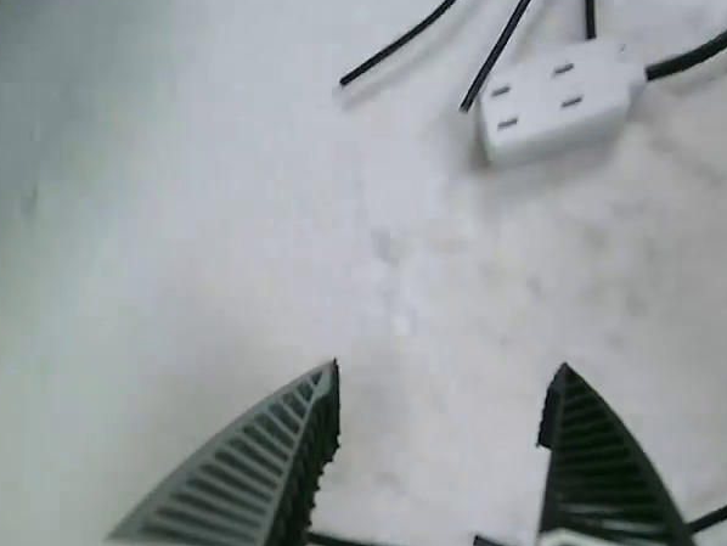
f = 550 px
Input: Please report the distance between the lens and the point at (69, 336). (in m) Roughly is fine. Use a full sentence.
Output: In camera coordinates, the point at (69, 336) has a depth of 0.30 m.
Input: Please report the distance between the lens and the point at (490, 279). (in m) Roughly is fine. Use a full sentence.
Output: In camera coordinates, the point at (490, 279) has a depth of 0.22 m.
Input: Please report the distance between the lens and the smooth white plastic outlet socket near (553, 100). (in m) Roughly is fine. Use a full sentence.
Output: In camera coordinates, the smooth white plastic outlet socket near (553, 100) has a depth of 0.19 m.
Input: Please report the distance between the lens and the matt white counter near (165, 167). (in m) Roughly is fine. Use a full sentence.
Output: In camera coordinates, the matt white counter near (165, 167) has a depth of 0.28 m.
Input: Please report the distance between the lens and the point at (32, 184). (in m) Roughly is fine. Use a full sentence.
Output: In camera coordinates, the point at (32, 184) has a depth of 0.32 m.
